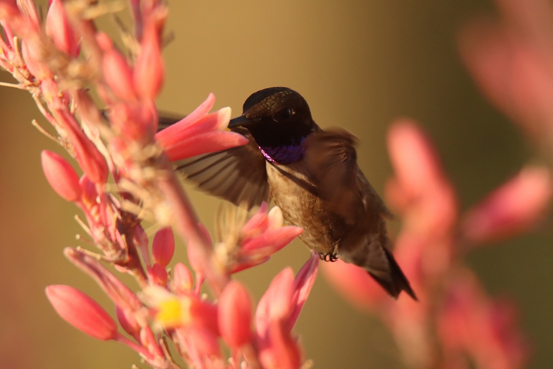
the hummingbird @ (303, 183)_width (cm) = 2.6
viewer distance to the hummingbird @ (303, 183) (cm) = 24.7
